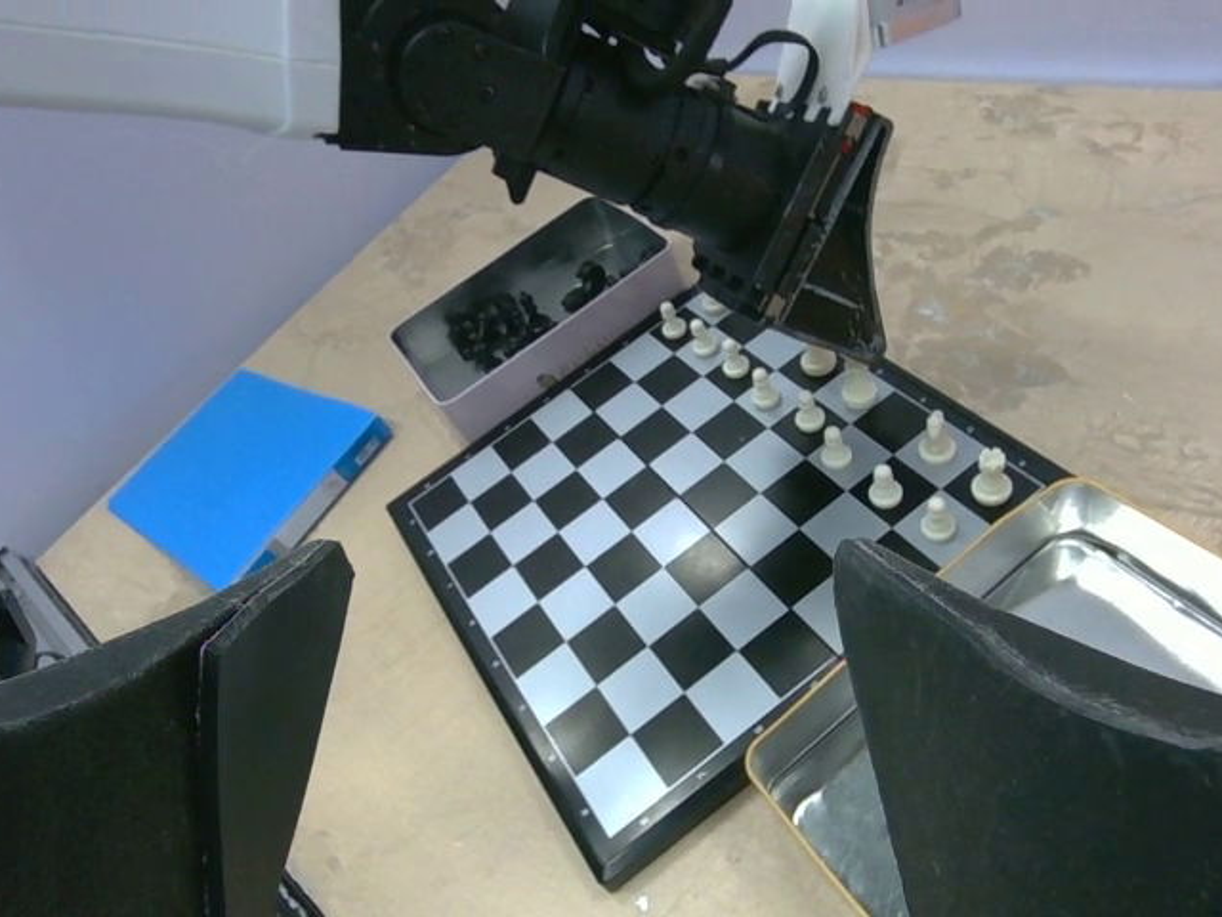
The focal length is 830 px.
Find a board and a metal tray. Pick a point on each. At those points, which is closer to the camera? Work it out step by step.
Board: at (625, 533), depth ≈ 45.4 cm
Metal tray: at (1079, 564), depth ≈ 36.8 cm
Compare the depths: 36.8 < 45.4
Closer to the camera: metal tray
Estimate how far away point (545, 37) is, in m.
0.292
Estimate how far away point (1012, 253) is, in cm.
50.4
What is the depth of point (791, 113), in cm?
35.0
